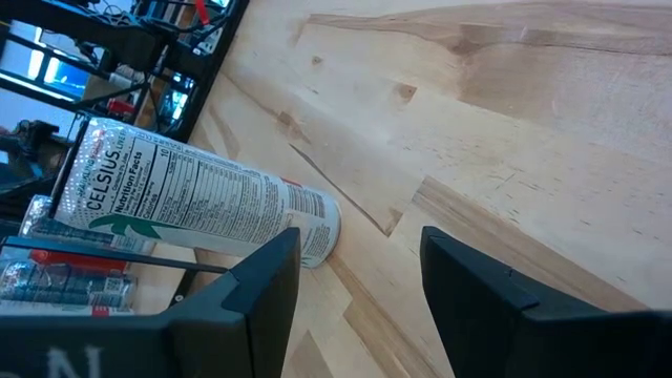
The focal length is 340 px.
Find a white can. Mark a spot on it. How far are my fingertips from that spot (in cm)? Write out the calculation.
Where the fingertips would meet: pixel (367, 248), depth ≈ 10.9 cm
White can: pixel (145, 188), depth ≈ 16.3 cm
Ahead = object depth - fingertip depth = 16.3 - 10.9 = 5.4 cm
Right of the fingertips ≈ -10.1 cm
Down from the fingertips ≈ -2.0 cm
Total distance = √(ahead² + right² + down²) = √(5.4² + (-10.1)² + (-2.0)²) = 11.6 cm
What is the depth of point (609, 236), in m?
0.125
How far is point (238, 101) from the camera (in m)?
0.506
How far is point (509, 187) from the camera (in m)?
0.159
